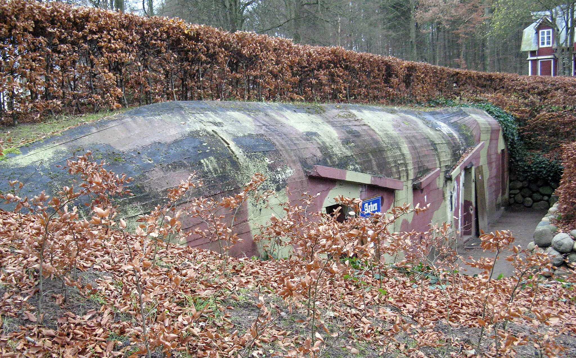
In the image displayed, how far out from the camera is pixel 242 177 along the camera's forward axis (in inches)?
234

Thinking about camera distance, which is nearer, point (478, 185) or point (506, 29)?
point (478, 185)

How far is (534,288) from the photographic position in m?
4.89

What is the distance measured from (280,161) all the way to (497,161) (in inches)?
468

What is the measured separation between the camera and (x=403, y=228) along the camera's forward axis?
950 cm

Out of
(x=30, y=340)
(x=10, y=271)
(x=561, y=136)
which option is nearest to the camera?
(x=30, y=340)

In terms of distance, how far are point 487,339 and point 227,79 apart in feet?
23.7

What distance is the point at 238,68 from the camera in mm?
9523

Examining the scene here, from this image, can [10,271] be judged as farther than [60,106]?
No

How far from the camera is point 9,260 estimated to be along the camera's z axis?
3.38m

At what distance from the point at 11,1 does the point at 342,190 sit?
5.86 m

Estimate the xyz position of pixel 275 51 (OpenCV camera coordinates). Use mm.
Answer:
(-320, -3184, 10367)

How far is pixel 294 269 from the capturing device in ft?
12.8

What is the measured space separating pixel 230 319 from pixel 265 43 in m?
7.74

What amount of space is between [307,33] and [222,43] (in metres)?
14.2

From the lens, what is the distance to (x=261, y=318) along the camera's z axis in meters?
2.89

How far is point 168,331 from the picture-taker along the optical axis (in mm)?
2650

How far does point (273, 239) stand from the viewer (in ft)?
19.5

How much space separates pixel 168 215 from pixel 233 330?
194 centimetres

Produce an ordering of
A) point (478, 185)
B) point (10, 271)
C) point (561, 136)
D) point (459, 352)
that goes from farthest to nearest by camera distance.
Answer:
point (561, 136)
point (478, 185)
point (459, 352)
point (10, 271)

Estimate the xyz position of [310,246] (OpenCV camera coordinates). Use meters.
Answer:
(0.20, 0.62, 3.78)

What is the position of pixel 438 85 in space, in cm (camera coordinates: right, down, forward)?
(649, -405, 1789)

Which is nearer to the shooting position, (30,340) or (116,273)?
(30,340)
